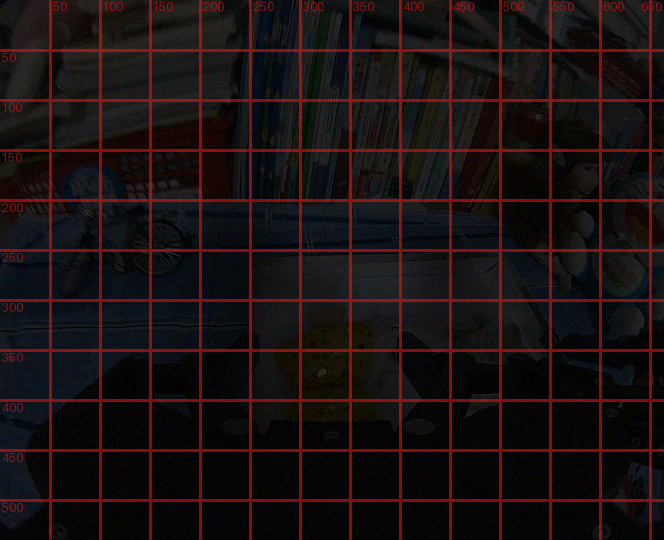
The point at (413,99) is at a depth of 37 cm.
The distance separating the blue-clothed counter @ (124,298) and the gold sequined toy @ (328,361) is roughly 22 cm.
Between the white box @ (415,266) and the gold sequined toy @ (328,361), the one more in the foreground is the gold sequined toy.
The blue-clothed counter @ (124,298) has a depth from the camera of 26 cm.
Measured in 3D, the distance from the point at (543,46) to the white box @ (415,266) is 44 cm.
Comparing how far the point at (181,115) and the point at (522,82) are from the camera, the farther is the point at (522,82).
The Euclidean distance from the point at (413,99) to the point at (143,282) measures 40 cm.
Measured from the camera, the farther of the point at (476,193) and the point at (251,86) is the point at (476,193).
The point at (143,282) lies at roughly 28 cm from the camera.
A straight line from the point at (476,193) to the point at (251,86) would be 37 cm long.
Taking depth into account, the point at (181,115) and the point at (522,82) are 49 cm apart.
